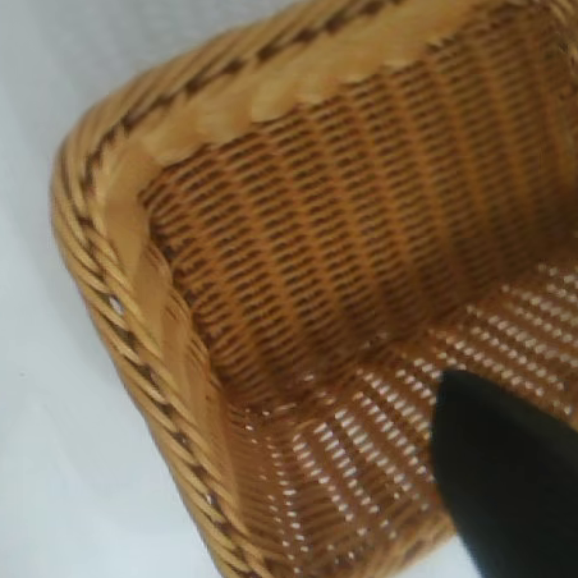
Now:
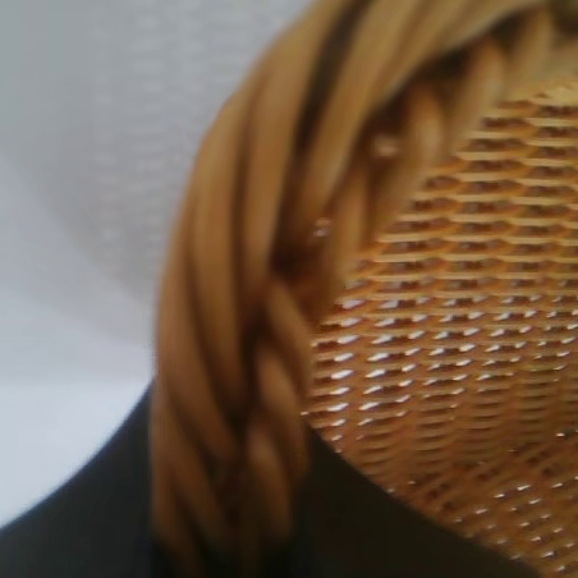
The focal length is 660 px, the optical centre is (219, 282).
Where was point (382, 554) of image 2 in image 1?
on the gripper
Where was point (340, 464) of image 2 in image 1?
on the gripper
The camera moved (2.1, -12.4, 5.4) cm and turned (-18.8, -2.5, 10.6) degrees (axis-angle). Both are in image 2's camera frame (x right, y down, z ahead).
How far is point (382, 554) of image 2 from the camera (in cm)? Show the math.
In image 1: it moves with the camera, so can't triangulate
Depth by eye ≈ 6.1 cm
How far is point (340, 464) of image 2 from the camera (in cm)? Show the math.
In image 1: it moves with the camera, so can't triangulate
Depth by eye ≈ 8.6 cm
